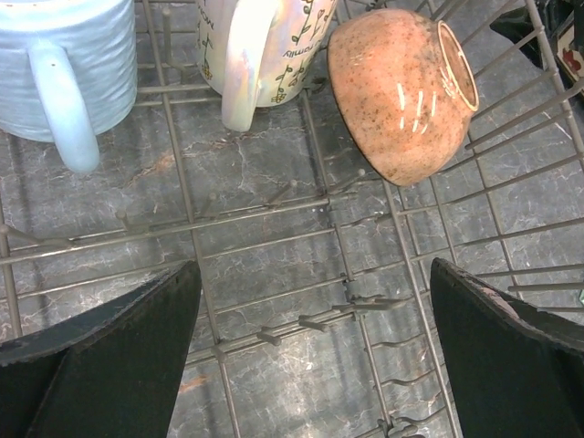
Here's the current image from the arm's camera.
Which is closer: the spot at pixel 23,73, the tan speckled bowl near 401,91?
The spot at pixel 23,73.
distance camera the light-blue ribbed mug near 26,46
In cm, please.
18.2 centimetres.
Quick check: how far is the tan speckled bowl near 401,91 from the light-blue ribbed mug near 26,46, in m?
0.192 metres.
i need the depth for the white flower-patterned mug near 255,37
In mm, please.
198 millimetres.
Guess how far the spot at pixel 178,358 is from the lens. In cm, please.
12.5 centimetres.
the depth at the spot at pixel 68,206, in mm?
291 millimetres.
